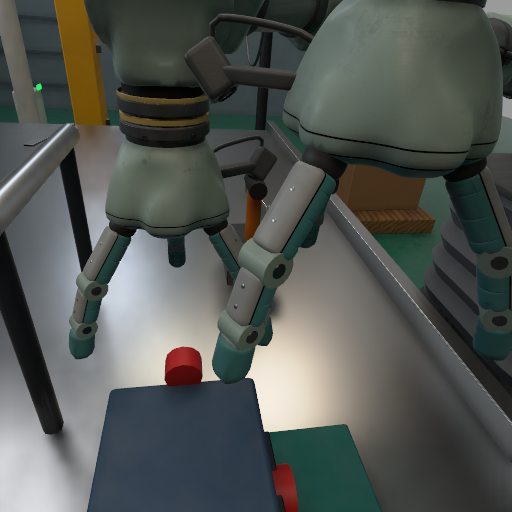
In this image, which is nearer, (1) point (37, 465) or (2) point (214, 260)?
(1) point (37, 465)

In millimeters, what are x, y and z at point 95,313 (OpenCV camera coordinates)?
(-119, 43, 284)

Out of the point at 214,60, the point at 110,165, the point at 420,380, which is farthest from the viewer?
the point at 110,165

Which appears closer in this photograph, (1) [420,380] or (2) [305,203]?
(2) [305,203]

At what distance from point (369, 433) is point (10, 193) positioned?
0.46 metres

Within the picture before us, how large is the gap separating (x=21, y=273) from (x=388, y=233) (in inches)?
99.98

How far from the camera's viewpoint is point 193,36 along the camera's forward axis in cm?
21.6

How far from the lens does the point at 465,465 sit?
43.3cm

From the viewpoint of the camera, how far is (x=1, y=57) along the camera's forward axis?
16.811 ft

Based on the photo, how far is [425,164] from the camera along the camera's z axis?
0.14m

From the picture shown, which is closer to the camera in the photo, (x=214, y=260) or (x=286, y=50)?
(x=214, y=260)

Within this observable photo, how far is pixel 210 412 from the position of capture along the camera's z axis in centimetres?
34.9

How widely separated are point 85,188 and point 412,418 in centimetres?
93.1

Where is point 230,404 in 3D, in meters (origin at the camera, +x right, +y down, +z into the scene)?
(-0.024, 0.138, 0.357)

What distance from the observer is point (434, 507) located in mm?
392

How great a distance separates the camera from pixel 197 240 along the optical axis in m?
0.83

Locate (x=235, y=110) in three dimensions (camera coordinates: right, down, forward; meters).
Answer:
(-0.319, -2.262, 5.962)

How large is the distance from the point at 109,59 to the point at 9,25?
239.0 centimetres

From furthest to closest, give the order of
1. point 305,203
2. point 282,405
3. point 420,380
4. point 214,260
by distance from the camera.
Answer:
point 214,260 → point 420,380 → point 282,405 → point 305,203

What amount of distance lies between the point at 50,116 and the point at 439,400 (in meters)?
5.84

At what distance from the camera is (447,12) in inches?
5.19

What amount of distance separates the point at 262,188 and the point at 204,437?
15.26 inches

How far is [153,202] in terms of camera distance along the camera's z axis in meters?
0.25
